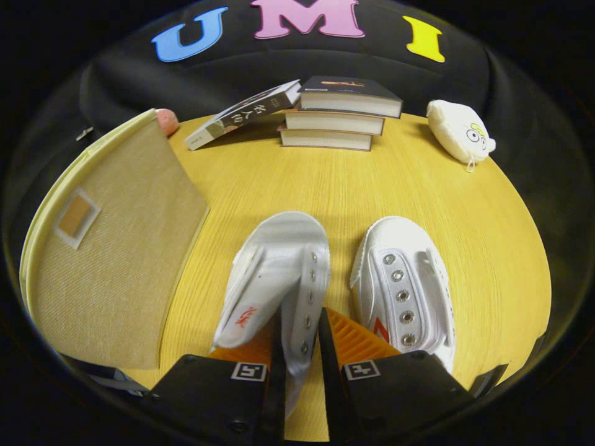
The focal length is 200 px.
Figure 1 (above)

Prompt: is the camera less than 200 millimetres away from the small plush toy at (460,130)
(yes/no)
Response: no

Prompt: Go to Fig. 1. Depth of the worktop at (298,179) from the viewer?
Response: roughly 295 millimetres

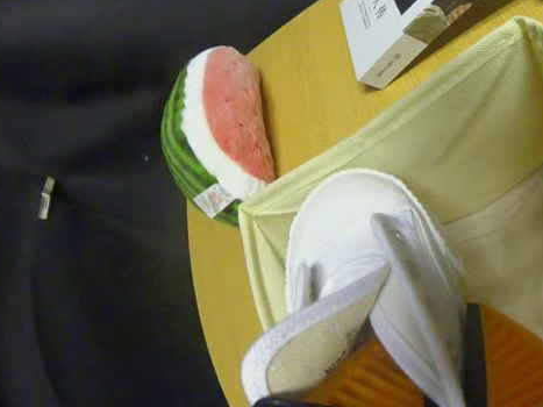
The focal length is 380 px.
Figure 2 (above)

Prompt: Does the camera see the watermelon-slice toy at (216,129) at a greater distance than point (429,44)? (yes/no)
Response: yes

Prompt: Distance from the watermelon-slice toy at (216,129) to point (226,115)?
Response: roughly 25 millimetres

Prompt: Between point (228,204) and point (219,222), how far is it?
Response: roughly 157 millimetres

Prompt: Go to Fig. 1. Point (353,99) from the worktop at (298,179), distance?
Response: roughly 175 millimetres

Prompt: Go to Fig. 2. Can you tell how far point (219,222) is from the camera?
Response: roughly 596 millimetres

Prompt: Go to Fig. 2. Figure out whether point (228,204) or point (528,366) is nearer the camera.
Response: point (528,366)

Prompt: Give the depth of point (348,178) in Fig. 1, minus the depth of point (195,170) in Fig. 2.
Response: -165 millimetres

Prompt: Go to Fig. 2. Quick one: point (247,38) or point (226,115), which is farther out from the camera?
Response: point (247,38)

